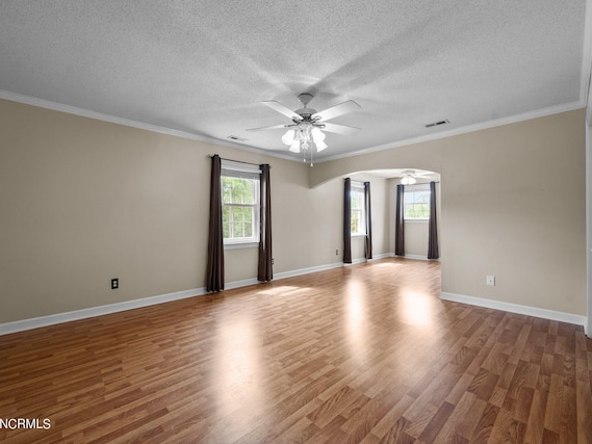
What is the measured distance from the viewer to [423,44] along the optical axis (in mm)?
2208

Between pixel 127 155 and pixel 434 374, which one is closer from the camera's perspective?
pixel 434 374

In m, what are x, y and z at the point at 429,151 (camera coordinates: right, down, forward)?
(2.10, -1.12, 4.58)

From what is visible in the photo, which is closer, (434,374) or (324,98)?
(434,374)

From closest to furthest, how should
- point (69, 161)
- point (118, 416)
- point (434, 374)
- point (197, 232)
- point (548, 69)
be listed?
1. point (118, 416)
2. point (434, 374)
3. point (548, 69)
4. point (69, 161)
5. point (197, 232)

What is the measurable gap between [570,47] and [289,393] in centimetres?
337

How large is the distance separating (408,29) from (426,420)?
2563mm

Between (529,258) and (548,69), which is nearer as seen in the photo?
(548,69)

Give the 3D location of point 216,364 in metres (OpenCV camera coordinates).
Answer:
(-0.67, 1.19, 2.39)

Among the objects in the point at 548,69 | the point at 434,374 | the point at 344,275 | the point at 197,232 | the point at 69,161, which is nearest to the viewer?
the point at 434,374

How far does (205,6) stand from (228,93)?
1.22m

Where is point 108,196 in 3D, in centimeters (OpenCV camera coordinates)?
(-246, -34, 370)

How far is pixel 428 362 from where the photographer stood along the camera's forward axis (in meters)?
2.42

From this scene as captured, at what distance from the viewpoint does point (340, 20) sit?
6.34 ft

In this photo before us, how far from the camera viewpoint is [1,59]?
2.38m

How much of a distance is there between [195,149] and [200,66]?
2240 millimetres

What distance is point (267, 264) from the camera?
213 inches

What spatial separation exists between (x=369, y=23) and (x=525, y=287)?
368 cm

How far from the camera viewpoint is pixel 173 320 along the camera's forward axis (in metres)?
3.41

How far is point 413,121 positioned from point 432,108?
1.39 ft

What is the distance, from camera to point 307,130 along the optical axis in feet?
10.8

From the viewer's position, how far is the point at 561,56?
2416 millimetres

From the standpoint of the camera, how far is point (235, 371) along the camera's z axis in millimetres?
2276
